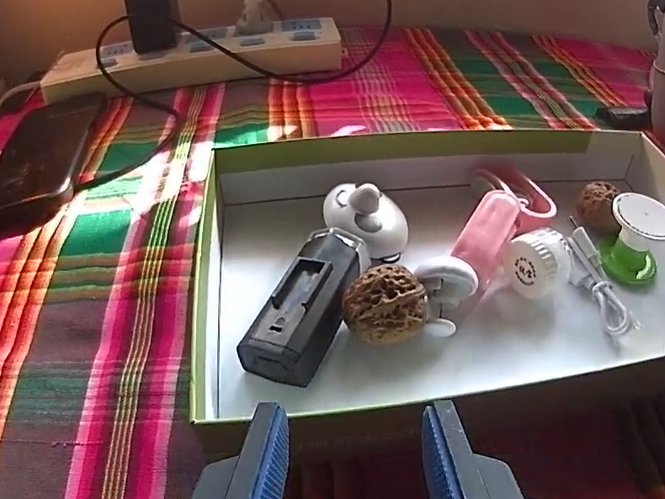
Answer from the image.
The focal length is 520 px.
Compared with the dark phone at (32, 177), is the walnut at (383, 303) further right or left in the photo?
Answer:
right
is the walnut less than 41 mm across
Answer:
Yes.
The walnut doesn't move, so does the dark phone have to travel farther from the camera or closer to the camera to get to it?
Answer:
closer
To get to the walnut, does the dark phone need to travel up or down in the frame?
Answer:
down
